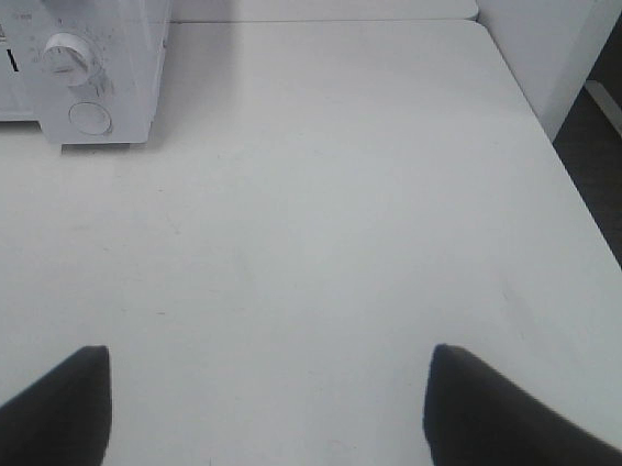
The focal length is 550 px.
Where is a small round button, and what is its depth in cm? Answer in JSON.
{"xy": [90, 118], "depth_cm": 48.8}
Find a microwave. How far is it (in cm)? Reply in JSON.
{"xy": [74, 66], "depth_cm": 42.9}
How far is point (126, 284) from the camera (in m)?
0.430
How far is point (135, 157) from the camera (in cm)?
52.4
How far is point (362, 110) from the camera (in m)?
0.574
